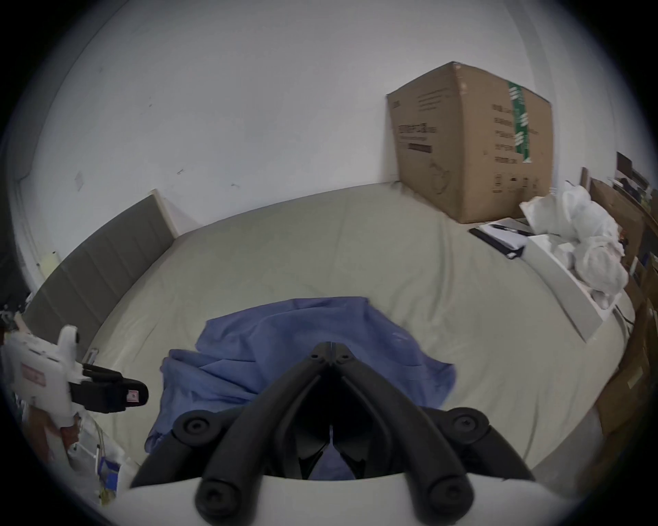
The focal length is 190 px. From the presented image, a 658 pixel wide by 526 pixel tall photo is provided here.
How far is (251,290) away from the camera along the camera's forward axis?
1.428ft

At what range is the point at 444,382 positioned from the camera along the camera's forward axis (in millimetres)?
198

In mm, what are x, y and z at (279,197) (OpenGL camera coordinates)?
(-277, 374, -1036)

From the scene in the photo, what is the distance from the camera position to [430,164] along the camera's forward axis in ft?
1.981

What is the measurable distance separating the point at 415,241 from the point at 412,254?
61 millimetres

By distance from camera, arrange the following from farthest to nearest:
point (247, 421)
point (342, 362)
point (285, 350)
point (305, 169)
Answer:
point (305, 169)
point (285, 350)
point (342, 362)
point (247, 421)

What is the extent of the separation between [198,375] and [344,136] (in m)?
1.092

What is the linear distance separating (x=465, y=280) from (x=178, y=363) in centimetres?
58.3

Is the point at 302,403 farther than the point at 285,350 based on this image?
No

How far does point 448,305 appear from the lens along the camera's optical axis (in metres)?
0.297

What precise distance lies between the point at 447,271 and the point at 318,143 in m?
0.878

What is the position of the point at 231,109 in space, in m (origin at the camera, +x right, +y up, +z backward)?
(-0.514, 0.812, -0.731)

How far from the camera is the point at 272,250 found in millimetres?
576

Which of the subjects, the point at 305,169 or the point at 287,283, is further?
the point at 305,169

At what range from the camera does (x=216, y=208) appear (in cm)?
104.1

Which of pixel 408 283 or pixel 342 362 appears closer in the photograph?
pixel 342 362

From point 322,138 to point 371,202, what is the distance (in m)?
0.458

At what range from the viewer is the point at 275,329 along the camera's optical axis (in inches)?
11.82

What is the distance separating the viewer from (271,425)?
0.149ft

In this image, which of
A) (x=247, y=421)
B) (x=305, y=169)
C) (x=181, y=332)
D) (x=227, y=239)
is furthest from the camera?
(x=305, y=169)

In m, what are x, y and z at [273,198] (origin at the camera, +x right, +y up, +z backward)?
(-0.309, 0.370, -1.038)

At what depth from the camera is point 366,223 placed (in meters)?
0.596

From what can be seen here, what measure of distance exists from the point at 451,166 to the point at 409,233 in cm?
26.8
